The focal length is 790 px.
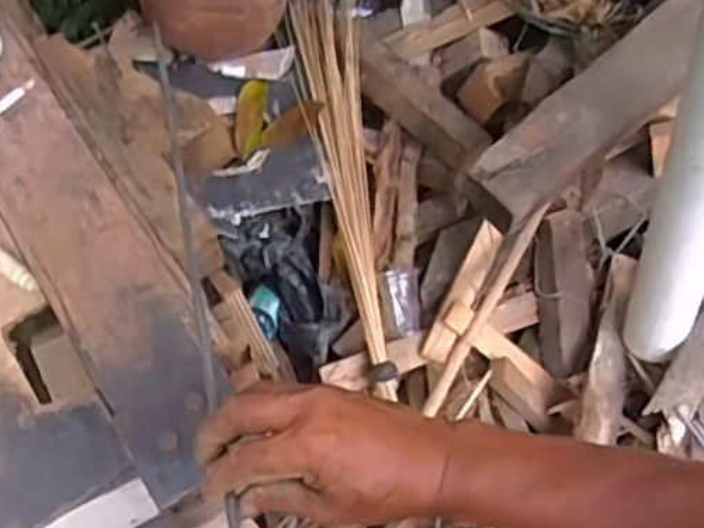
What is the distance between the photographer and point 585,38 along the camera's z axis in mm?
1148

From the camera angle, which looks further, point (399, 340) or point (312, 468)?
point (399, 340)

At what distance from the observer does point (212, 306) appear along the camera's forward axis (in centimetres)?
70.1

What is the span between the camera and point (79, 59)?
855 mm

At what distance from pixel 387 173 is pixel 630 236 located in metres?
0.392

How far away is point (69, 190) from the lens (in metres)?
0.770

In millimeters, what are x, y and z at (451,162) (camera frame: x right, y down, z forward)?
(146, -150, 1163)

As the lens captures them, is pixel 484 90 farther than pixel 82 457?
Yes

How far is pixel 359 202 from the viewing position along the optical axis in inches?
46.07

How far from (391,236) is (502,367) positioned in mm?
252

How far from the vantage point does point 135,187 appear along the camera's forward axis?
76.9cm

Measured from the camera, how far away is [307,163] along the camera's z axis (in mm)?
1156

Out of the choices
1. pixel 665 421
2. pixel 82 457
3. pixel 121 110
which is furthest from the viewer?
pixel 665 421

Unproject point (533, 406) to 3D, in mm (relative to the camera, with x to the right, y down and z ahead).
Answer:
(270, 212, 1191)

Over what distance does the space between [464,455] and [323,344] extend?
69.1 centimetres

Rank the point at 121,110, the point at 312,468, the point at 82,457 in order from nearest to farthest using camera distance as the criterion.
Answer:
1. the point at 312,468
2. the point at 82,457
3. the point at 121,110

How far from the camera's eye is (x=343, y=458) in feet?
1.488

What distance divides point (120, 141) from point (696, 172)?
619mm

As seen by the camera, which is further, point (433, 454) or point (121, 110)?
point (121, 110)

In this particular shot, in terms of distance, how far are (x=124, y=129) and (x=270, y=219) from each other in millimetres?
388

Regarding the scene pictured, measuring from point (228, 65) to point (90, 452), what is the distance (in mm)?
731

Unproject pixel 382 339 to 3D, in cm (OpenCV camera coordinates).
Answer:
(4.4, 10.8, 114.2)

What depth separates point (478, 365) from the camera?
3.900 feet
